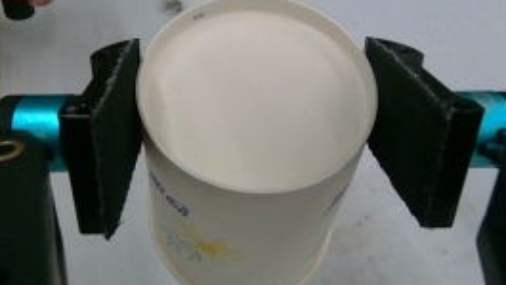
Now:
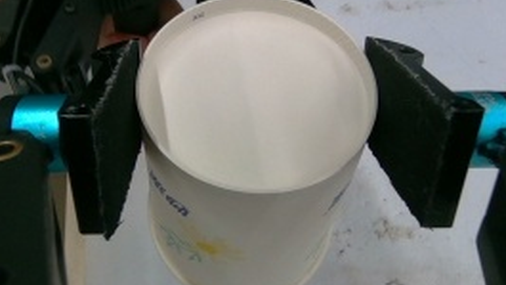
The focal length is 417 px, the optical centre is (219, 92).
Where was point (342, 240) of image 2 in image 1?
hidden
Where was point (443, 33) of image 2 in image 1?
[324, 3]
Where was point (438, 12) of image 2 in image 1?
out of view
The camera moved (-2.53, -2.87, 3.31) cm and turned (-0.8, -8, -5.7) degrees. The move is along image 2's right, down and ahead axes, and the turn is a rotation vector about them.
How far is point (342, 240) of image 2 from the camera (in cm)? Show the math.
In image 1: hidden, so can't triangulate
Depth by eye: about 23.4 cm
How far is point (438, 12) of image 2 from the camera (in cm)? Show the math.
In image 1: out of view, so can't triangulate
Depth by eye: about 37.0 cm
